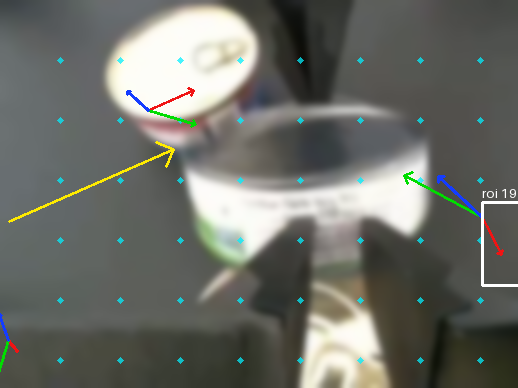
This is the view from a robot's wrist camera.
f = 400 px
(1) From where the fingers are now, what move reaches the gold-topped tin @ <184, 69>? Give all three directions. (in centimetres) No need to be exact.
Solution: My fingers reach the gold-topped tin @ <184, 69> once I move 7 centimeters left, 3 centimeters up and 13 centimeters forward.
